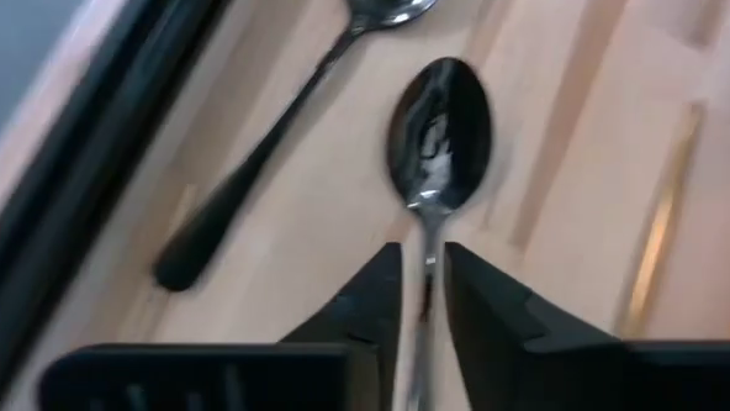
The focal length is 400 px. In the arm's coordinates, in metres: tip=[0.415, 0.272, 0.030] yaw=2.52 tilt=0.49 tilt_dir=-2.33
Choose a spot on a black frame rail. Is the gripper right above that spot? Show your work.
Black frame rail: at (102, 127)
Spot straight below the gripper: (413, 258)
Offset right in the image: about -0.100 m
Offset up in the image: about 0.042 m
Image right, in the arm's axes = (cos(yaw), sin(yaw)) = (cos(2.52), sin(2.52)) = (-0.813, 0.582)
Image up, in the arm's axes = (-sin(yaw), cos(yaw)) = (-0.582, -0.813)
Move = offset right * image right + offset up * image up = -0.100 * (-0.813, 0.582) + 0.042 * (-0.582, -0.813) = (0.057, -0.092) m
New position = tip + move = (0.415, 0.272) + (0.057, -0.092) = (0.472, 0.180) m
Length of the move = sqrt(0.057^2 + (-0.092)^2) = 0.108 m
Lined up (within 0.02 m)? 0.108 >= 0.02, so no
